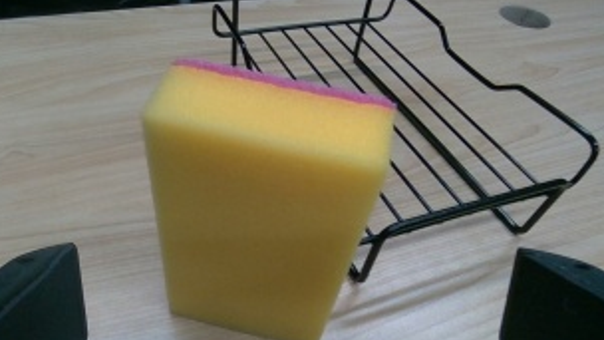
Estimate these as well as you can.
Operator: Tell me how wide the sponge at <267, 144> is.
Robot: 6.6 cm
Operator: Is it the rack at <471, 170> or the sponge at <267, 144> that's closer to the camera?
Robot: the sponge
